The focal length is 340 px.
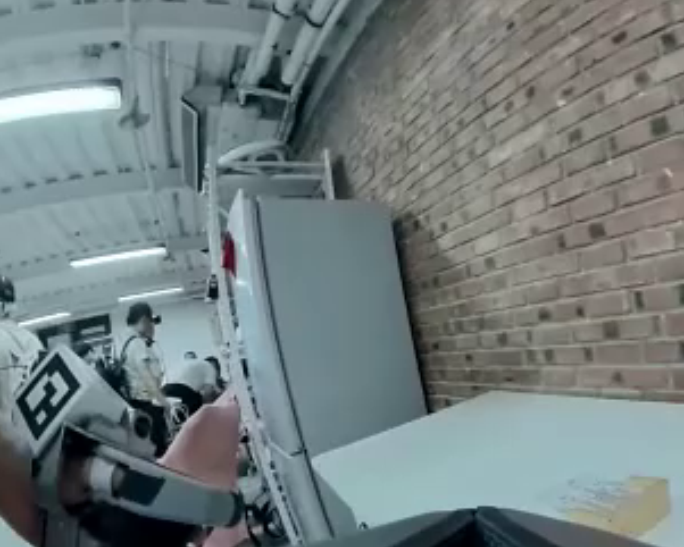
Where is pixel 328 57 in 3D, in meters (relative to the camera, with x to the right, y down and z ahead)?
(-0.167, -1.413, 2.254)

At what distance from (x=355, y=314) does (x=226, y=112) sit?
201.9 cm

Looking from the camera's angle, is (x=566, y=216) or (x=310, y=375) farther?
(x=310, y=375)

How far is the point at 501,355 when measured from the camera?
95.1 centimetres

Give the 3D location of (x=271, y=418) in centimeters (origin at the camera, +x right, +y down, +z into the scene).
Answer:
(-28.1, 51.6, 124.6)

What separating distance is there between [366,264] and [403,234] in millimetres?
243

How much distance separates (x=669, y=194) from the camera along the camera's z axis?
476mm

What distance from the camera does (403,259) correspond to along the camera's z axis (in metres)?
1.468

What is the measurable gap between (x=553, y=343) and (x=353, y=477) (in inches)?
23.75

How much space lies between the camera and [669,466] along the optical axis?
26.6cm

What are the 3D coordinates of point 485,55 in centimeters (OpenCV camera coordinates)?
(38.4, -70.3, 95.9)

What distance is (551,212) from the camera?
2.505 ft

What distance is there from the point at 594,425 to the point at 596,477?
22.0cm

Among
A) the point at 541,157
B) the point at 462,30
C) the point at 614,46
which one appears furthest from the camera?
the point at 462,30

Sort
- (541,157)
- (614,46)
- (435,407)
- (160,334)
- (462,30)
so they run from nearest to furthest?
(614,46) → (541,157) → (462,30) → (435,407) → (160,334)

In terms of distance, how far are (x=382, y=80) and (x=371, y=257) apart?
86.5 centimetres

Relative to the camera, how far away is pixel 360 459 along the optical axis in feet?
2.249

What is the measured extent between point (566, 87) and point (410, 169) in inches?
28.79

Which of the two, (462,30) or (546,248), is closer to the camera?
(546,248)

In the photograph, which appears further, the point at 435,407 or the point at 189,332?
the point at 189,332

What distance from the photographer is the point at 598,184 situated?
0.632 metres

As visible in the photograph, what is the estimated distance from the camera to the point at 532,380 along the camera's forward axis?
32.53 inches

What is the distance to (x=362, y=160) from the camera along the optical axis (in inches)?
70.44
